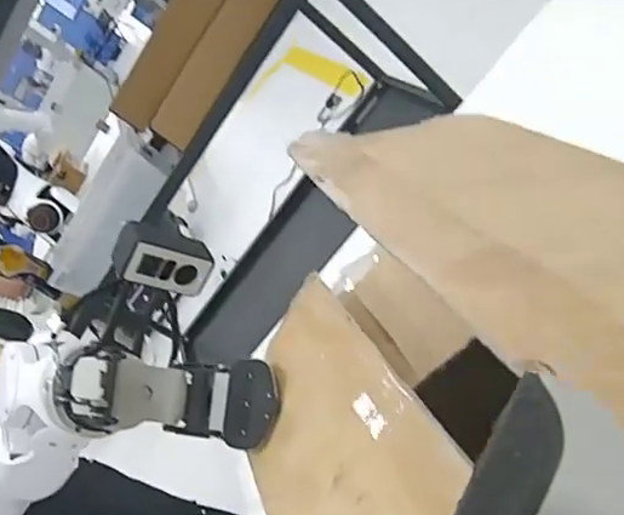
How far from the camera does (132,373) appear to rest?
358mm

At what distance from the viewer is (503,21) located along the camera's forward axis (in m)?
1.790

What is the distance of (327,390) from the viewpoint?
0.328 metres

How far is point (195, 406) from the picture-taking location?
14.64 inches

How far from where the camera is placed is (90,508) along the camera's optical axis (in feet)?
2.956

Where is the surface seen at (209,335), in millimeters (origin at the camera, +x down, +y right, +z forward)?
(171, -208, 1161)

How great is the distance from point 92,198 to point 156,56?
9.39 inches

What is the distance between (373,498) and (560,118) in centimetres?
41.8

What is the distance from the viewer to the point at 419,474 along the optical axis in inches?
9.90

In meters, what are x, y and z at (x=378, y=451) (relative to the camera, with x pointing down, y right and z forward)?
(0.096, 0.032, 0.277)

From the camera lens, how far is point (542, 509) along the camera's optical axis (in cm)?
7.4

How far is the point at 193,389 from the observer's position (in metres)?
0.376

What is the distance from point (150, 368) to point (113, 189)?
0.606 m

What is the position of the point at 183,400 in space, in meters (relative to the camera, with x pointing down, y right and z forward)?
(0.099, -0.085, 0.374)

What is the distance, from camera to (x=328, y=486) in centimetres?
29.0
